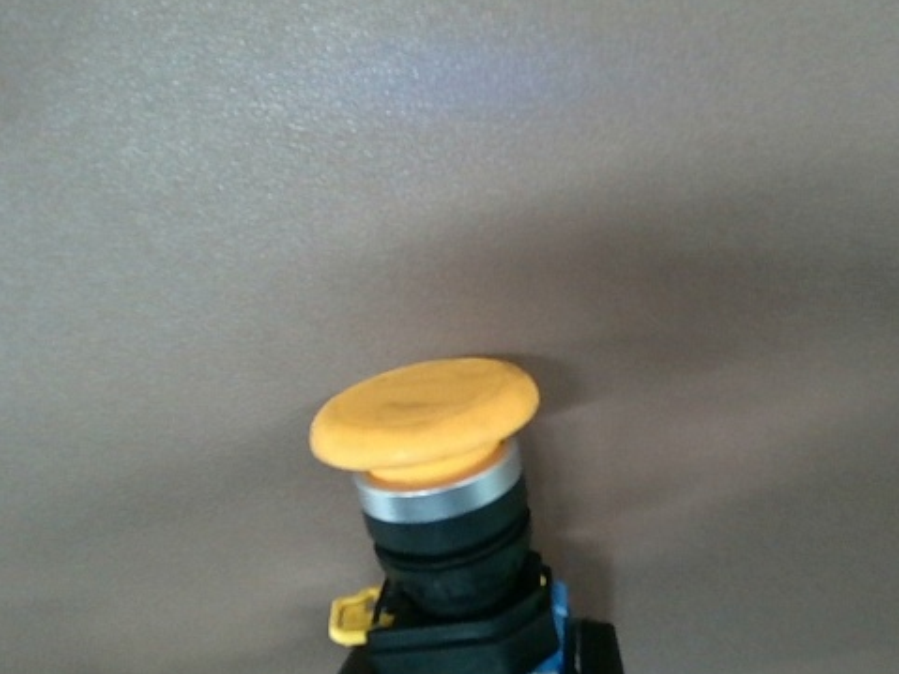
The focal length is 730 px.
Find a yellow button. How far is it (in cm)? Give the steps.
Location: (419, 425)
Opposite edges: (312, 447), (537, 402)
Apparent span = √((537 - 312)² + (447 - 402)²) = 229 px
Physical span ≈ 3.9 cm
Depth = focal length × physical span / apparent span = 730 × 3.9 / 229 = 12.4 cm
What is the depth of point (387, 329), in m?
0.14
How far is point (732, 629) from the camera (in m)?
0.16
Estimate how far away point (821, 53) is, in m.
0.13
